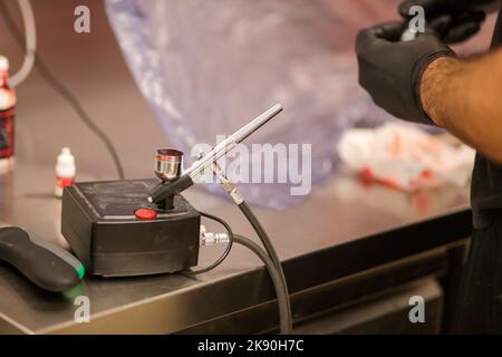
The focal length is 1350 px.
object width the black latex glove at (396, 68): 0.1 metres
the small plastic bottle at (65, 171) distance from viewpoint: 1.4 metres
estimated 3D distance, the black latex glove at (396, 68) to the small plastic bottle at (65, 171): 0.4 metres
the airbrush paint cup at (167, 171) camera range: 1.2 metres
